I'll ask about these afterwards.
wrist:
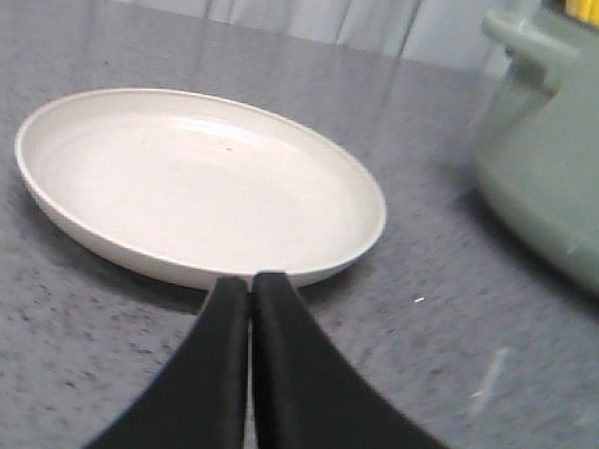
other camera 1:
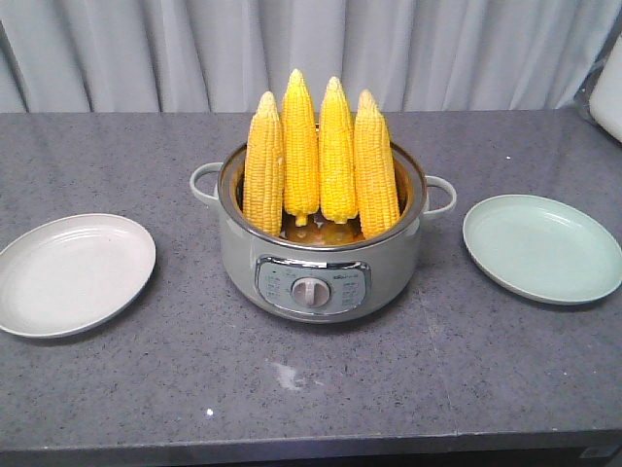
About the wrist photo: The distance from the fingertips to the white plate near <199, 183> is 24.8 centimeters.
